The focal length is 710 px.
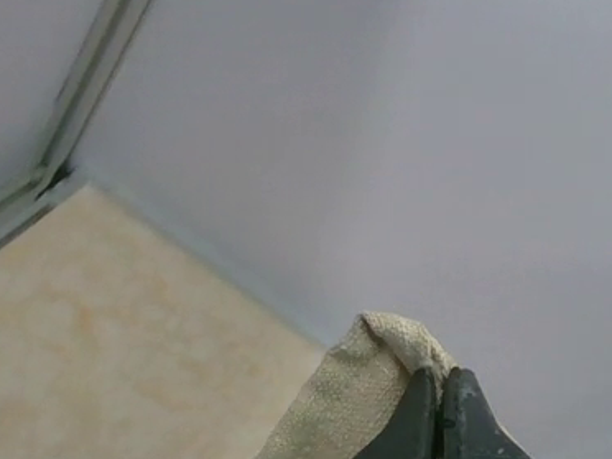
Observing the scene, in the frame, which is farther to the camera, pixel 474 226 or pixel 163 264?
pixel 163 264

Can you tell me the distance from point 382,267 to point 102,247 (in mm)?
295

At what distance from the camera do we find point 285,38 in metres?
0.721

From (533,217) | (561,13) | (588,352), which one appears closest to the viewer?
(561,13)

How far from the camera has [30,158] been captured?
0.829 m

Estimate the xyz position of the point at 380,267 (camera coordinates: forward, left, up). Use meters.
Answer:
(0.812, -0.087, -0.043)

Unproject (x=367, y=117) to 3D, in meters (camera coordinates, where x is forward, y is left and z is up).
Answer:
(0.732, -0.065, 0.112)

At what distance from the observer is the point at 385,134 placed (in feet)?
2.408

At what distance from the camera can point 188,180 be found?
32.99 inches

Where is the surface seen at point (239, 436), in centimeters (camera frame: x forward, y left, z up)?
(71.1, 6.4, -20.5)

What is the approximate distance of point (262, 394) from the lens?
763mm

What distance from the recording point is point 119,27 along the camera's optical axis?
29.51 inches

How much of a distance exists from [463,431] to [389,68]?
63.0 cm

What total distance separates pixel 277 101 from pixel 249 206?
13.2cm

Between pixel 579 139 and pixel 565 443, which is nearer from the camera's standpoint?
pixel 579 139

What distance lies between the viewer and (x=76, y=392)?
0.659 m

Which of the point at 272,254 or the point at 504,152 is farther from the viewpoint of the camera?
the point at 272,254

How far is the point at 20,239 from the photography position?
0.744 meters

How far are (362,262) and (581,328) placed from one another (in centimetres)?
26.2

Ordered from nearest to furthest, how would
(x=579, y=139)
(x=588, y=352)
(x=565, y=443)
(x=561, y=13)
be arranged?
(x=561, y=13), (x=579, y=139), (x=588, y=352), (x=565, y=443)

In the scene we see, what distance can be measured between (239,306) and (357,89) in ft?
0.929

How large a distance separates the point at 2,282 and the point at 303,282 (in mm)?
311

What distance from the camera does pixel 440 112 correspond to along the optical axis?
703mm
